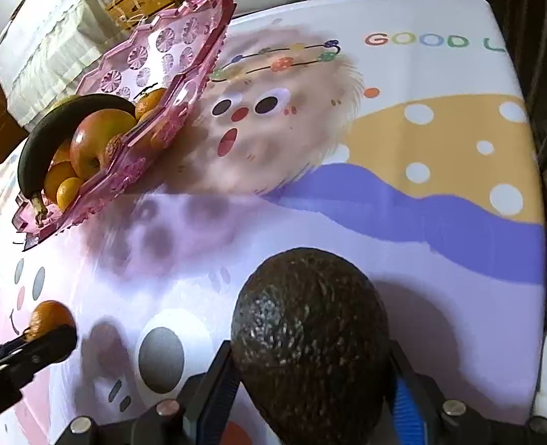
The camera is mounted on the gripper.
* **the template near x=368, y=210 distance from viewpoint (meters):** not in frame
